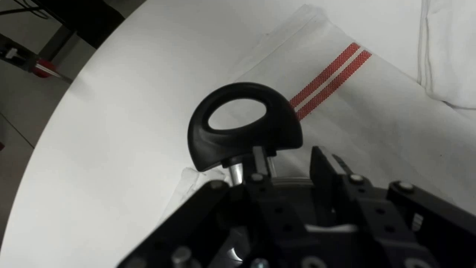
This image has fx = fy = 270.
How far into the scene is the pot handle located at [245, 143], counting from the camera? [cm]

18.8 cm

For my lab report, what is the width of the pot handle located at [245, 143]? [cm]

5.1 cm

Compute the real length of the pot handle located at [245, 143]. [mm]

79 mm

